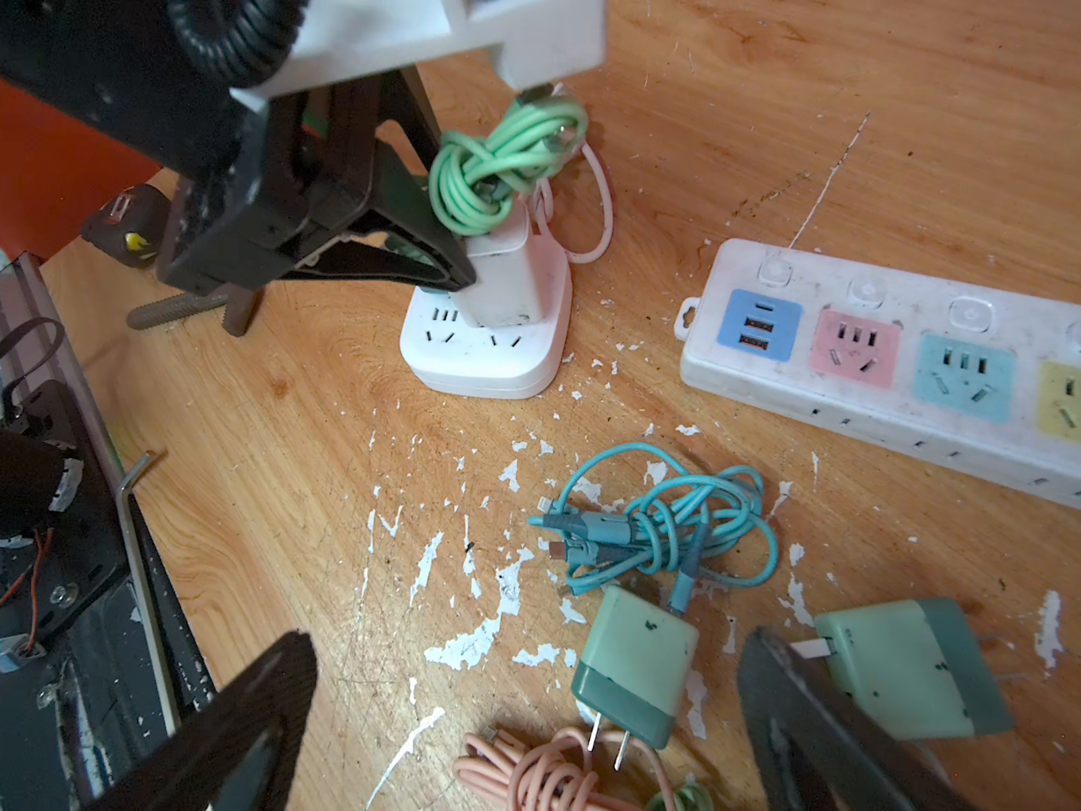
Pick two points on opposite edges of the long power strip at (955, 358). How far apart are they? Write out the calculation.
Physical span ≈ 8.1 cm
Edges: (924, 459), (978, 287)
Apparent span = sqrt((978 - 924)^2 + (459 - 287)^2) = 180 px
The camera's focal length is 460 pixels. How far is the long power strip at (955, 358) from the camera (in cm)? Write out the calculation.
Distance = focal length * physical span / apparent span = 460 * 8.1 / 180 = 20.7 cm
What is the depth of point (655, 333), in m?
0.277
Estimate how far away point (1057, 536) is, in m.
0.194
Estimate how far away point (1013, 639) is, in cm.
18.4
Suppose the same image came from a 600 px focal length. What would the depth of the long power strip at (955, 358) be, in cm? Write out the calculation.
Distance = focal length * physical span / apparent span = 600 * 8.1 / 180 = 27.0 cm
